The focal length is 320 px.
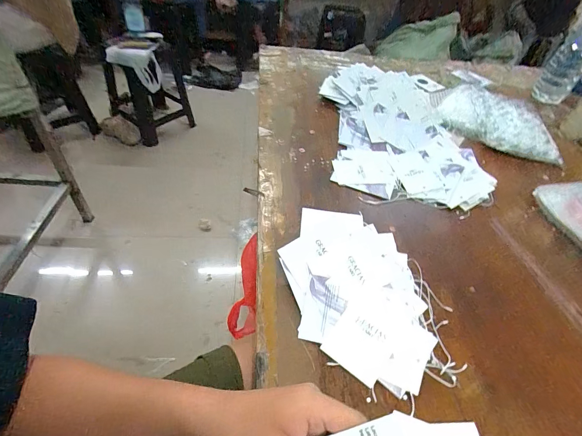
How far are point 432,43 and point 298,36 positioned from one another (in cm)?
98.3

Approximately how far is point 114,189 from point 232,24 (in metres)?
1.168

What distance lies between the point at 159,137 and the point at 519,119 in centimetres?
170.3

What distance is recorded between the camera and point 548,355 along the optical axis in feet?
1.170

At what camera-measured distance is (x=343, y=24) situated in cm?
226.8

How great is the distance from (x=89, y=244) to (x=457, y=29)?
2398 millimetres

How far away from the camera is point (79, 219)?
1.272 metres

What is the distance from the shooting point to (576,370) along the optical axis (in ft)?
1.143

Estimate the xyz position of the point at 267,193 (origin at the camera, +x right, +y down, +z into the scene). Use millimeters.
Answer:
(-37, -38, 495)

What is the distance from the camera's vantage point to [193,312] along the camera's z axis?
1.132 m

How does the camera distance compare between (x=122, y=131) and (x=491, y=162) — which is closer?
(x=491, y=162)

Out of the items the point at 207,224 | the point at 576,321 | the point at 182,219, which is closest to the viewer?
the point at 576,321

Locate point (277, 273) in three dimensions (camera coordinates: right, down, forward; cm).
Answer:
(-1.6, 6.7, 38.6)

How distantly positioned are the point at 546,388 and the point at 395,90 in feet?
1.856

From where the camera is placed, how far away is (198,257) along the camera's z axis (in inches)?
50.76

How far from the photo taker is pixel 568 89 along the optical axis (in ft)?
2.613

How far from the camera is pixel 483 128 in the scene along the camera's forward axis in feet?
2.163

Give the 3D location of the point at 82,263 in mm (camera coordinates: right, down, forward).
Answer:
(-814, 177, 1248)

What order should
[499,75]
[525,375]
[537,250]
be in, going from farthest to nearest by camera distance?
[499,75], [537,250], [525,375]

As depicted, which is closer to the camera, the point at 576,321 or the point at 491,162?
the point at 576,321

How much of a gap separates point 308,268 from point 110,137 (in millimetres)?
1715

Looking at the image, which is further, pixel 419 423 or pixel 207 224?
pixel 207 224

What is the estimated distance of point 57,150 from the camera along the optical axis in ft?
3.643
